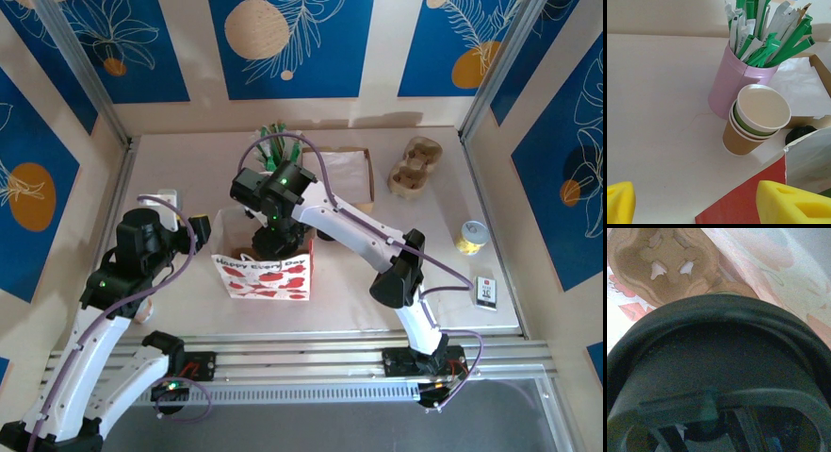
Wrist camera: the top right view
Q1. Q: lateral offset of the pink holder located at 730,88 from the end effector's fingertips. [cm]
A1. Right: 7 cm.

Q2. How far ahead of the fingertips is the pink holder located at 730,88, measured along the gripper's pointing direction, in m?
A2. 0.30 m.

